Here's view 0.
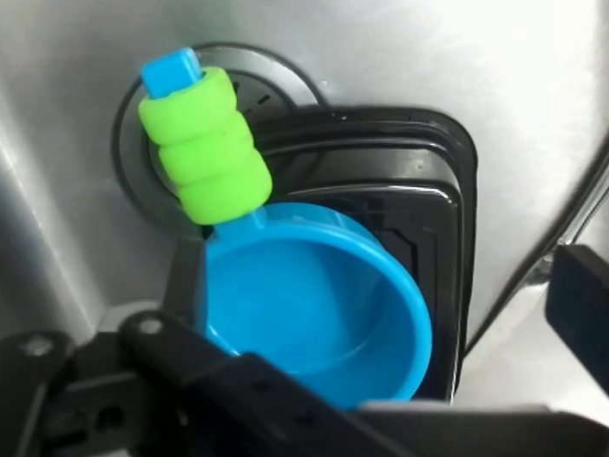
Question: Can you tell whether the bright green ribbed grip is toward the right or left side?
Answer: left

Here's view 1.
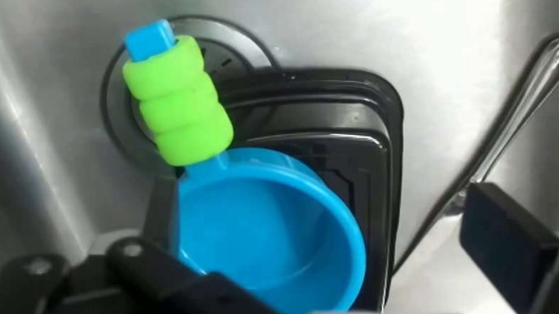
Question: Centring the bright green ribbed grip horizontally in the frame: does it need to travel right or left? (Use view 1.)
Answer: right

